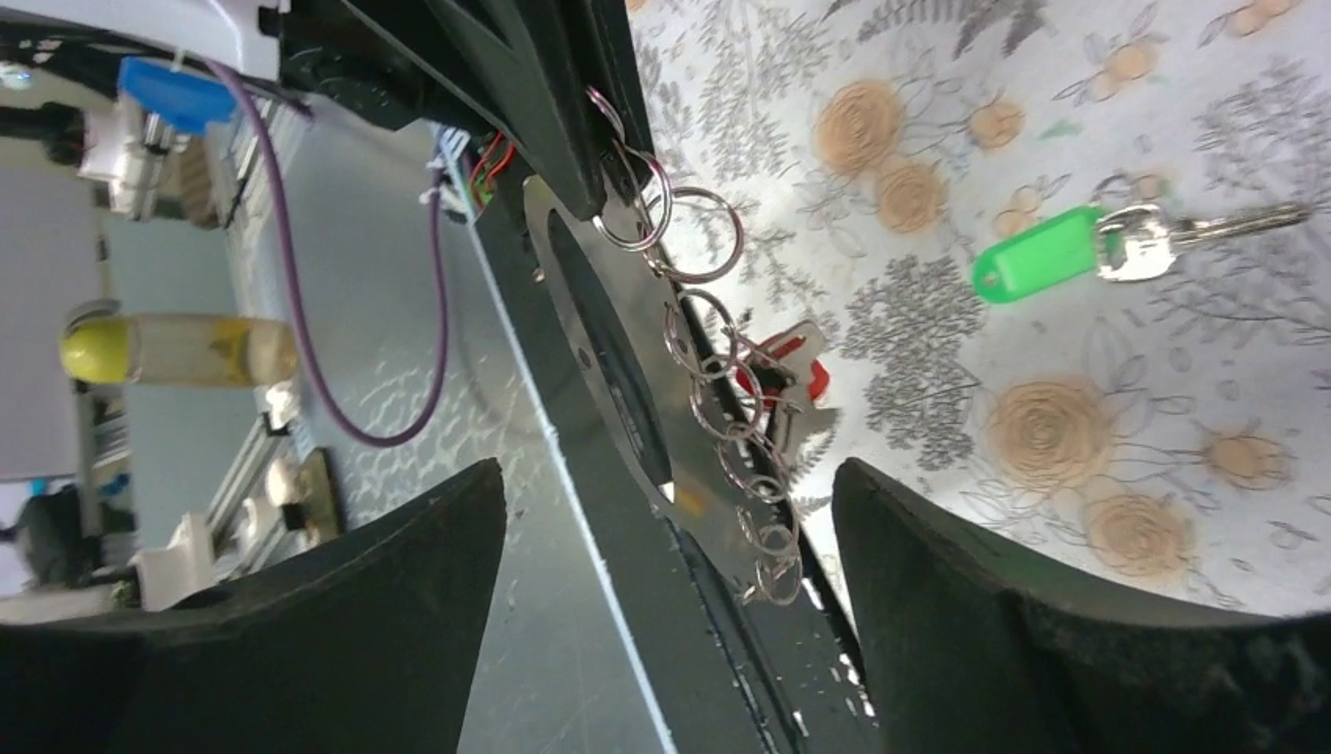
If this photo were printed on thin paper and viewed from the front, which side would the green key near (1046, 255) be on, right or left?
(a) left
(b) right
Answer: (b)
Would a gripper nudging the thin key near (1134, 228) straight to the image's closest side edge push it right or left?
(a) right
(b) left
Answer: (a)
